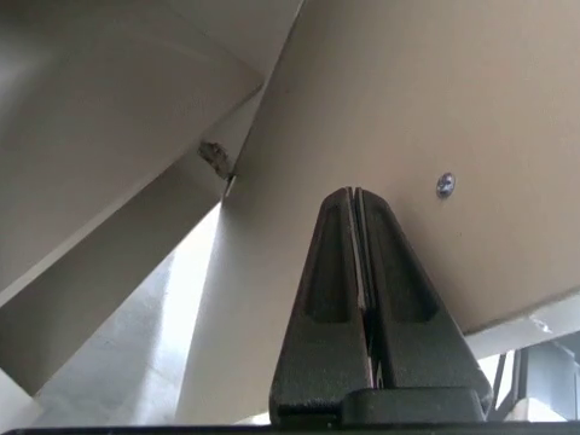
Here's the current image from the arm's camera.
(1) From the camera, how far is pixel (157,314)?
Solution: It's roughly 74.4 cm from the lens.
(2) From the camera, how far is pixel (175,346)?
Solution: It's roughly 73.2 cm from the lens.
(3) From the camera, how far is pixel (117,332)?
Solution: It's roughly 70.5 cm from the lens.
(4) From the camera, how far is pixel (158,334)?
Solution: It's roughly 72.9 cm from the lens.
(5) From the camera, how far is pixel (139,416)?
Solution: It's roughly 65.8 cm from the lens.
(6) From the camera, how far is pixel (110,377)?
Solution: It's roughly 66.7 cm from the lens.
